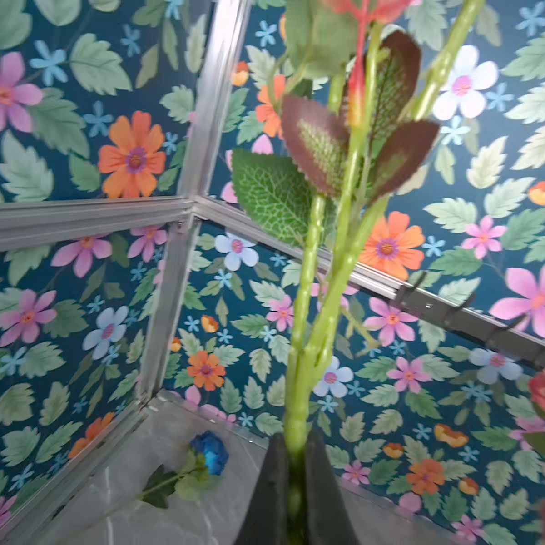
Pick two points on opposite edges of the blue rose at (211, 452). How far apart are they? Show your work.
Actual span ≈ 6.7 cm
Opposite edges: (199, 435), (223, 468)
Span in the image = √((223 − 199)² + (468 − 435)²) = 41 px
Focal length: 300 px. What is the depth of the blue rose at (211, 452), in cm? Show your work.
Distance = focal length × actual span / span in the image = 300 × 6.7 / 41 = 49.0 cm
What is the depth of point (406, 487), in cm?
61.5
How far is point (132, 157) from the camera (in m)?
0.414
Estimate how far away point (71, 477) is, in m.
0.459
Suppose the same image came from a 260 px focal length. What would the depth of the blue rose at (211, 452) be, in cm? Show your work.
Distance = focal length × actual span / span in the image = 260 × 6.7 / 41 = 42.5 cm
